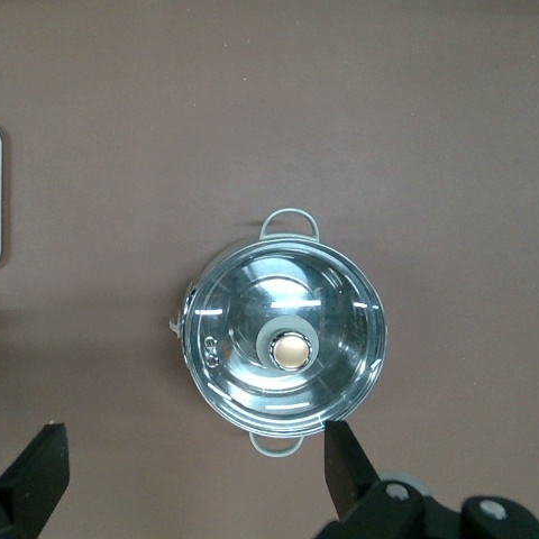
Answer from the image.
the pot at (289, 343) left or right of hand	right
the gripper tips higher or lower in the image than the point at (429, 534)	higher
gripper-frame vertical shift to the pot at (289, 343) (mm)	down 53
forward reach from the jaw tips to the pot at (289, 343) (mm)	300
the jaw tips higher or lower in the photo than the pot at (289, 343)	lower
